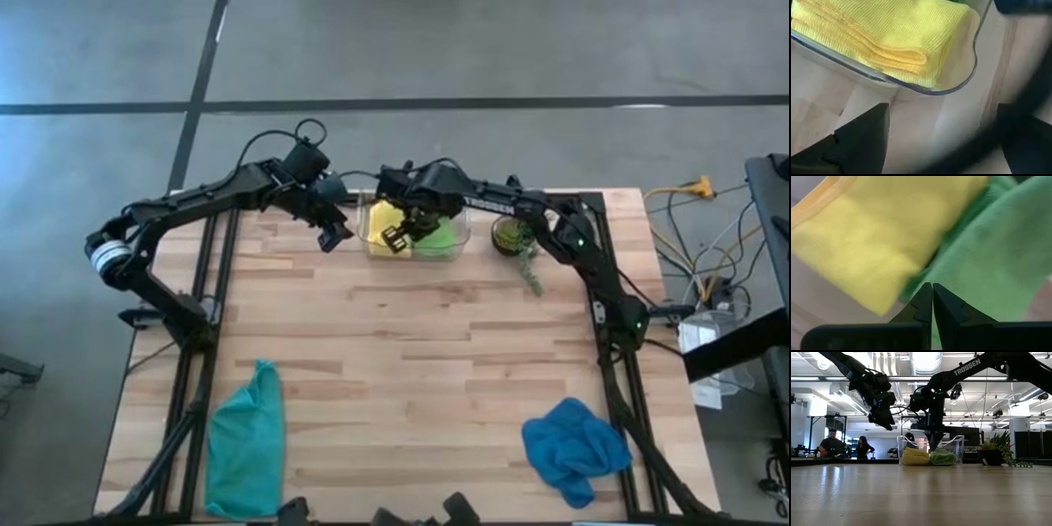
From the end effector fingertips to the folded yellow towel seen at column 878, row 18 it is 13.5 centimeters.
